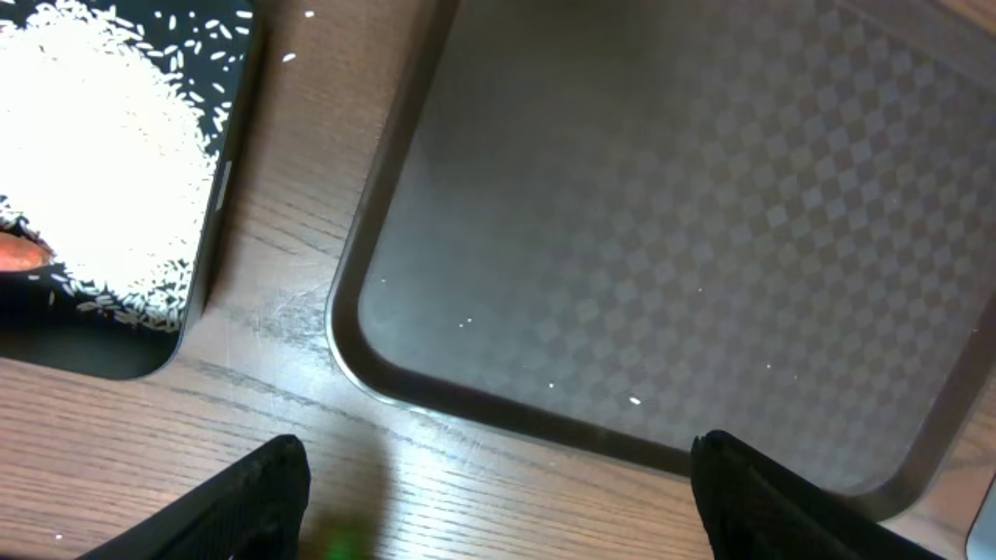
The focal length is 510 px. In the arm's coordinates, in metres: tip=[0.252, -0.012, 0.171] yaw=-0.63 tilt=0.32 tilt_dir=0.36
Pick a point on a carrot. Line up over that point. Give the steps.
Carrot: pixel (25, 257)
Spot straight below the gripper: (438, 281)
Offset right in the image ≈ -0.186 m
Offset up in the image ≈ 0.017 m
Image right, in the arm's axes = (cos(yaw), sin(yaw)) = (cos(-0.63), sin(-0.63)) = (0.808, -0.589)
Image up, in the arm's axes = (-sin(yaw), cos(yaw)) = (0.589, 0.808)
Move = offset right * image right + offset up * image up = -0.186 * (0.808, -0.589) + 0.017 * (0.589, 0.808) = (-0.140, 0.123) m
Goal = tip + move = (0.252, -0.012) + (-0.140, 0.123) = (0.112, 0.111) m
Distance to move = sqrt((-0.140)^2 + 0.123^2) = 0.186 m
Lined up already (within 0.02 m)? 0.186 >= 0.02, so no
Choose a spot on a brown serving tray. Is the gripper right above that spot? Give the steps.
Brown serving tray: pixel (669, 255)
Spot straight below the gripper: (438, 281)
Offset right in the image ≈ 0.132 m
Offset up in the image ≈ 0.013 m
Image right, in the arm's axes = (cos(yaw), sin(yaw)) = (cos(-0.63), sin(-0.63)) = (0.808, -0.589)
Image up, in the arm's axes = (-sin(yaw), cos(yaw)) = (0.589, 0.808)
Move = offset right * image right + offset up * image up = 0.132 * (0.808, -0.589) + 0.013 * (0.589, 0.808) = (0.114, -0.067) m
Goal = tip + move = (0.252, -0.012) + (0.114, -0.067) = (0.366, -0.079) m
Distance to move = sqrt(0.114^2 + (-0.067)^2) = 0.132 m
Lined up (within 0.02 m)? 0.132 >= 0.02, so no
